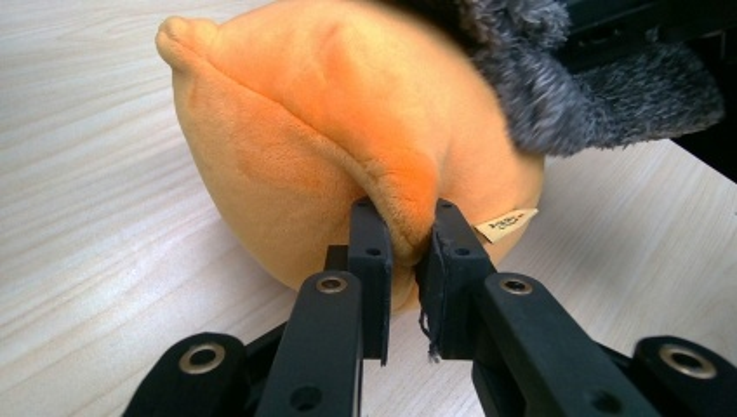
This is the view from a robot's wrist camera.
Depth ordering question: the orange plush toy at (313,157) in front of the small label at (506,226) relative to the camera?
Yes.
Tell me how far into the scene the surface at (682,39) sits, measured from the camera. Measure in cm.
Roughly 11.4 centimetres.
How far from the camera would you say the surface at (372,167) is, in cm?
Roughly 8.9 centimetres.
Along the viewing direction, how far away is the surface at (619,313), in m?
Roughly 0.200 metres.
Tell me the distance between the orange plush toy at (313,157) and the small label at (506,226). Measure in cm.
Roughly 6.6 centimetres.
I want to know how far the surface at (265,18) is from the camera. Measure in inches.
Roughly 3.7 inches.
